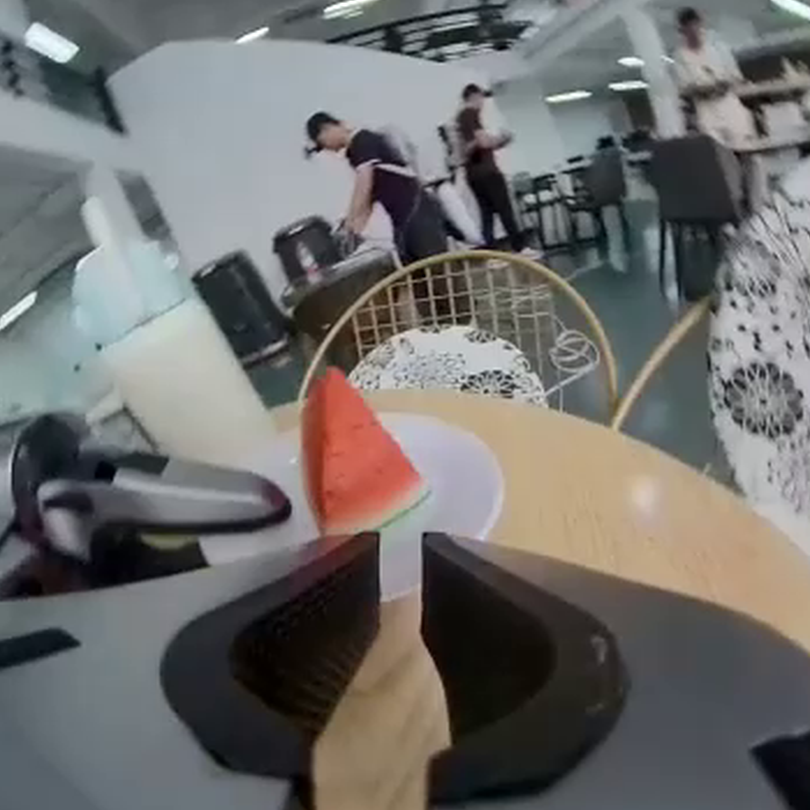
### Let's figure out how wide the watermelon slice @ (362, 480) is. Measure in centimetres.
4.4

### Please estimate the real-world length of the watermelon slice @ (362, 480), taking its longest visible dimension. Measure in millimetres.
63

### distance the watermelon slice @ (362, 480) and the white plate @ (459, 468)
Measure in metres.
0.051

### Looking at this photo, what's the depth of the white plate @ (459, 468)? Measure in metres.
0.171

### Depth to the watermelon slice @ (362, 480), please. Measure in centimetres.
15.2

